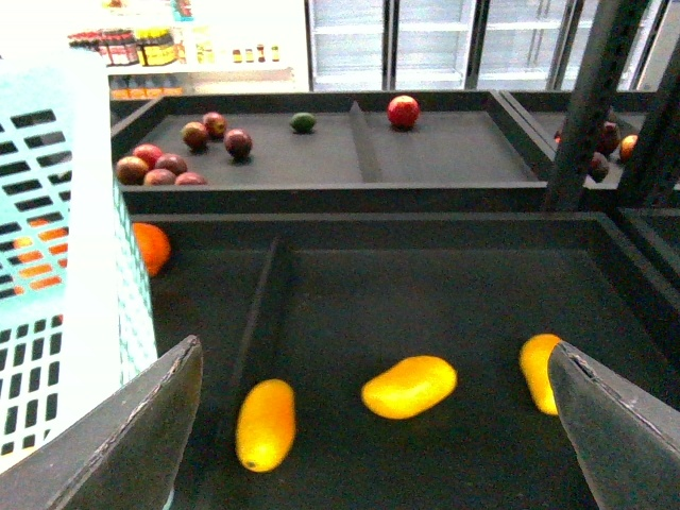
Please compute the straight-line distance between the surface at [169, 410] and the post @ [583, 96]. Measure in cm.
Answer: Approximately 79.2 centimeters.
